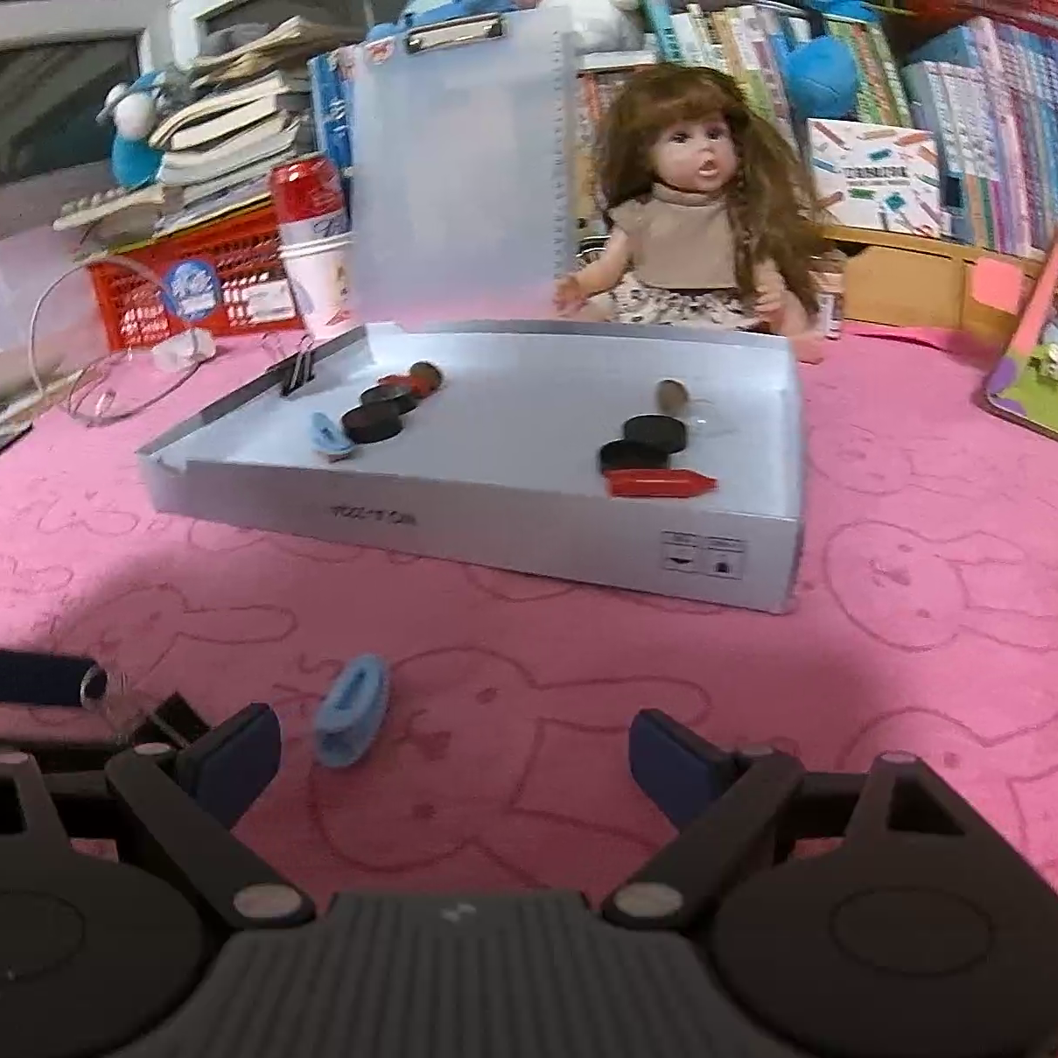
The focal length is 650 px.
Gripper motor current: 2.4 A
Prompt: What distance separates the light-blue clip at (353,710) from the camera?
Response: 17.3 cm

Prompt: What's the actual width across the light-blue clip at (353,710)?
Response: 1.8 cm

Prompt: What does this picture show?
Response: A gripper reaches over a pink cloth with bunny drawings, facing a shallow white box of small items, with a long-haired doll and shelves of books behind it.

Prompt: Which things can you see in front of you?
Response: A doll, books, a clipboard, a red can, a paper cup, a red basket, a shallow box and small light-blue objects.

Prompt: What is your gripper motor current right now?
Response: 2.4 A

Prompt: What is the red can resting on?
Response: The red can is on top of a white paper cup.

